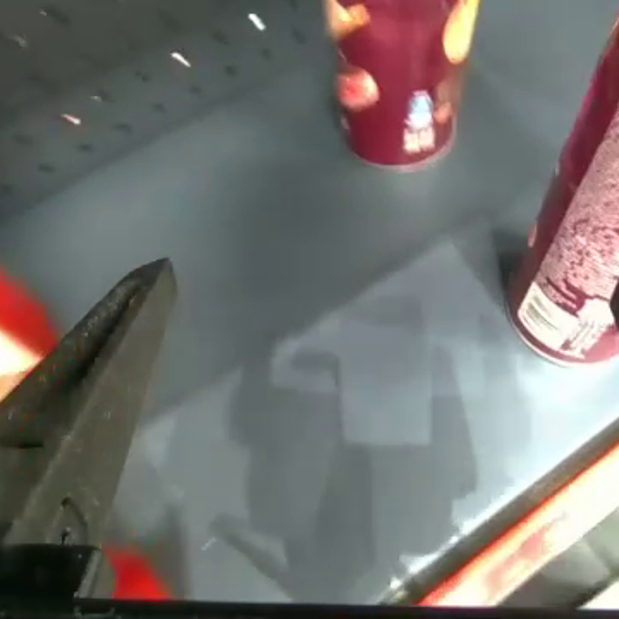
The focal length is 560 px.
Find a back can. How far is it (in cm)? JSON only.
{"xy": [391, 86], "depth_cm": 28.3}
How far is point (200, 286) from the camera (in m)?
0.304
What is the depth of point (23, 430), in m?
0.080
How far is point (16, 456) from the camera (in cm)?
7.5
